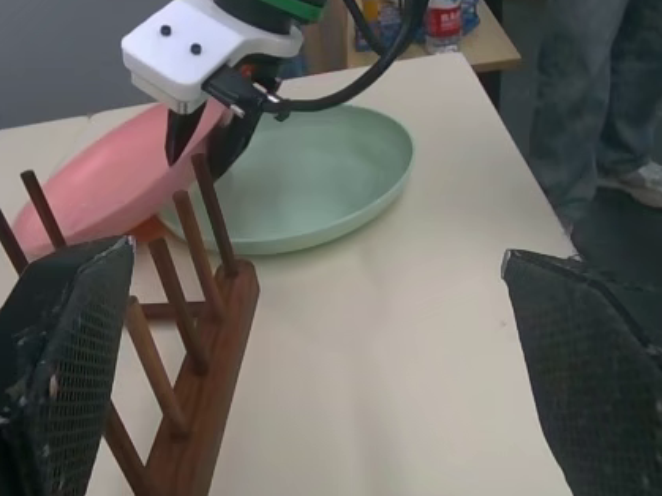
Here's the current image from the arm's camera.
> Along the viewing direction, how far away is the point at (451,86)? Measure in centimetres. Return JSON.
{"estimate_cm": 54.2}
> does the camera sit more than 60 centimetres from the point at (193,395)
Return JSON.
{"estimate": false}
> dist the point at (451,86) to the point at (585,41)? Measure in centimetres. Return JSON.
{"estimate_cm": 62.9}
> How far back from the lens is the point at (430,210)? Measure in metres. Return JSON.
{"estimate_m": 0.398}
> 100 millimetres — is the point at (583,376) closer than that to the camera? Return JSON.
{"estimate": true}
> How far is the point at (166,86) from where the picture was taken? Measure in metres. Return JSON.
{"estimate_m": 0.285}
